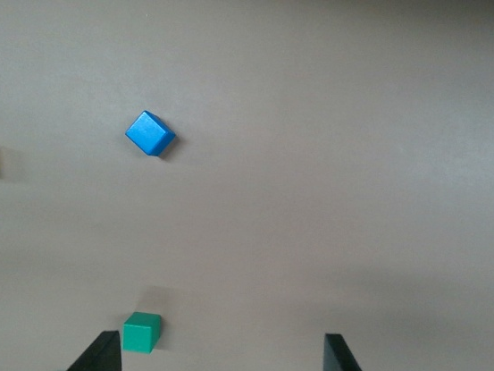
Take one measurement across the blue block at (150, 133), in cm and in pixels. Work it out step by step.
True size: about 5.1 cm
Opposite edges: (139, 146), (161, 122)
Apparent size = sqrt((161 - 139)^2 + (146 - 122)^2) = 33 px
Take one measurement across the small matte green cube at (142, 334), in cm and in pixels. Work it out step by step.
True size: about 6.6 cm
Opposite edges: (142, 313), (142, 352)
Apparent size = 352 - 313 = 39 px
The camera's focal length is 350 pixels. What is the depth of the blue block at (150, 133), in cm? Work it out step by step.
Distance = focal length * true size / apparent size = 350 * 5.1 / 33 = 54.1 cm
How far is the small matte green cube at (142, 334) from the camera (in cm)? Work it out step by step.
Distance = focal length * true size / apparent size = 350 * 6.6 / 39 = 59.2 cm
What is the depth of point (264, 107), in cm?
56.5
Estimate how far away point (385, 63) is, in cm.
54.8
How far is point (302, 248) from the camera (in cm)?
59.5
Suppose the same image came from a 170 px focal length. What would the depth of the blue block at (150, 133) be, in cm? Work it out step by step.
Distance = focal length * true size / apparent size = 170 * 5.1 / 33 = 26.3 cm
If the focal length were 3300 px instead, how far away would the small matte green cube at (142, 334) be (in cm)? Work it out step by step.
Distance = focal length * true size / apparent size = 3300 * 6.6 / 39 = 558.5 cm
